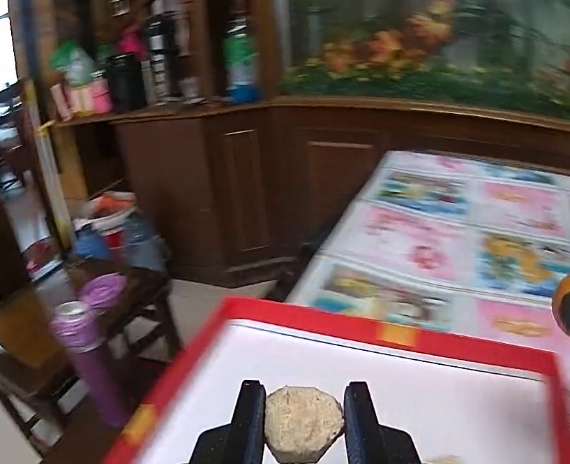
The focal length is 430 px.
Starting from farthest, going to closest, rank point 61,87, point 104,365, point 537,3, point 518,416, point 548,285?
point 61,87
point 537,3
point 104,365
point 548,285
point 518,416

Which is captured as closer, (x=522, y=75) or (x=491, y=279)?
(x=491, y=279)

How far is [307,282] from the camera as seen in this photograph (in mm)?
404

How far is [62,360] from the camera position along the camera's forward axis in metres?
0.713

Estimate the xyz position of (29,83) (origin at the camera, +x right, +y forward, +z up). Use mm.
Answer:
(-1232, 1739, 750)

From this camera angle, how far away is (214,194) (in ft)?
5.195

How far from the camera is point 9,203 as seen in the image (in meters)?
3.055

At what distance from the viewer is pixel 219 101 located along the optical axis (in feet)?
5.028

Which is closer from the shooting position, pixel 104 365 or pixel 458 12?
pixel 104 365

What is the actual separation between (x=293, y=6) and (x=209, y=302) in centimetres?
116.5

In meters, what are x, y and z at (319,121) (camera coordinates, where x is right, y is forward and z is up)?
(0.115, 1.462, 0.383)

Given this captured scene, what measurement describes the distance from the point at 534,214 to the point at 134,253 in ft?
4.722

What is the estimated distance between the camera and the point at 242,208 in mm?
1651

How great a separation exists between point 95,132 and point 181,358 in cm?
196.2

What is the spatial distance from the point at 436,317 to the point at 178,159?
1.363 meters

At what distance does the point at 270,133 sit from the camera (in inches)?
60.95

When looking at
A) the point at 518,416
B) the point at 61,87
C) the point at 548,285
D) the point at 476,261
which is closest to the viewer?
the point at 518,416

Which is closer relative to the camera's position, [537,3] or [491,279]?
[491,279]

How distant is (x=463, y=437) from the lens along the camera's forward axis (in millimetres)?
238

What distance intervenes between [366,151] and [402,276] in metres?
1.087

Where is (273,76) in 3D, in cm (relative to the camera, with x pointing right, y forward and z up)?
(-4.4, 148.7, 56.2)

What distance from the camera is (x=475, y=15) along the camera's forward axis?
3.833ft

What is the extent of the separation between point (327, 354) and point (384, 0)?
131.3 centimetres
